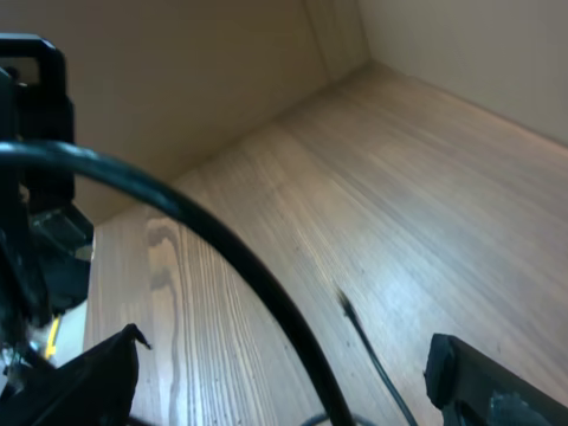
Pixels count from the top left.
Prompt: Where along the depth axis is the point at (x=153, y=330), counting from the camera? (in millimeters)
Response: It's roughly 610 mm from the lens.

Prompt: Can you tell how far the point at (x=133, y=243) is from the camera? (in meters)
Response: The camera is 0.813 m from the point at (x=133, y=243).

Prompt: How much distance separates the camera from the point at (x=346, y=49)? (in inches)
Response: I'd say 35.1 in.

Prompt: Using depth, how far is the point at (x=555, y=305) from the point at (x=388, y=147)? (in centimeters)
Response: It comes to 36.9 cm.

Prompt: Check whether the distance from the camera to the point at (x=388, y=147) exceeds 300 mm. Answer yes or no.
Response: yes

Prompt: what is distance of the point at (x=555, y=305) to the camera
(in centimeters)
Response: 39.0 cm or so.

